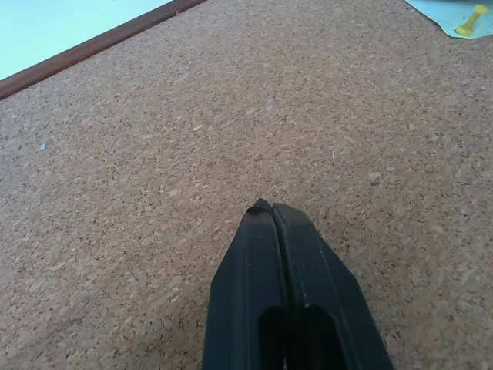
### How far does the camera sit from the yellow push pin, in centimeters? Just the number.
15

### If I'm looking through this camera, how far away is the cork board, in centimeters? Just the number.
13

